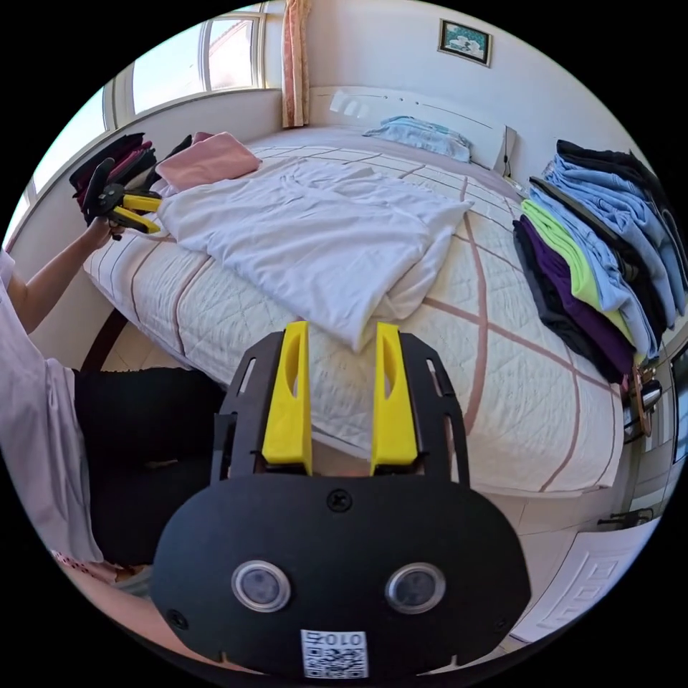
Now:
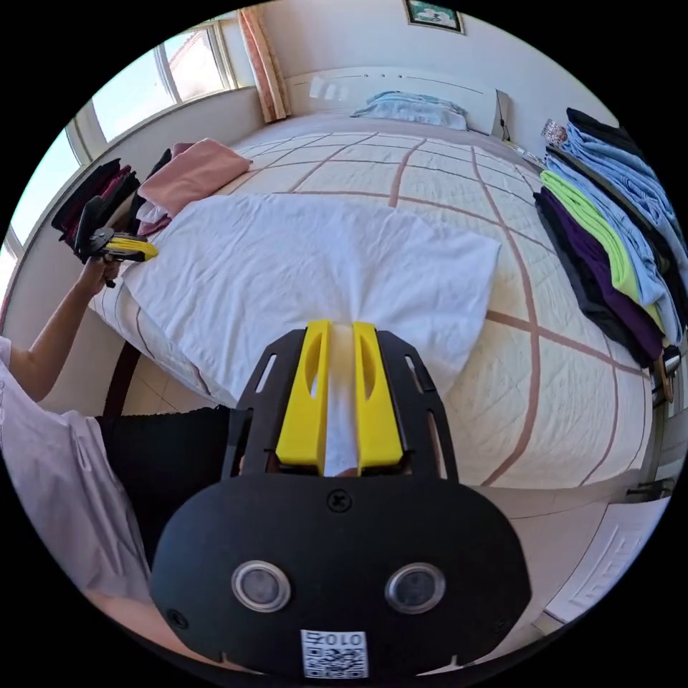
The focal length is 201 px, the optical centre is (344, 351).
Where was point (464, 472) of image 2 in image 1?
hidden
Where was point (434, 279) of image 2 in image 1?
[390, 268]
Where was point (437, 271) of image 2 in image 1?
[394, 263]
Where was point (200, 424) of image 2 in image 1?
[170, 378]
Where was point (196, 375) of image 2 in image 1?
[177, 333]
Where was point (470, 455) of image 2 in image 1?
hidden
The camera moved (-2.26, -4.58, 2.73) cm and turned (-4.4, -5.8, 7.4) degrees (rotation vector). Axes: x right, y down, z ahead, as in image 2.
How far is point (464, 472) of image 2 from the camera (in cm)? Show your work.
Match in image 1: hidden, so can't triangulate
Depth ≈ 15.4 cm
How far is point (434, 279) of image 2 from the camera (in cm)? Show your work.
Match in image 1: (390, 268)
Lens distortion: too large to triangulate
Depth ≈ 15.5 cm
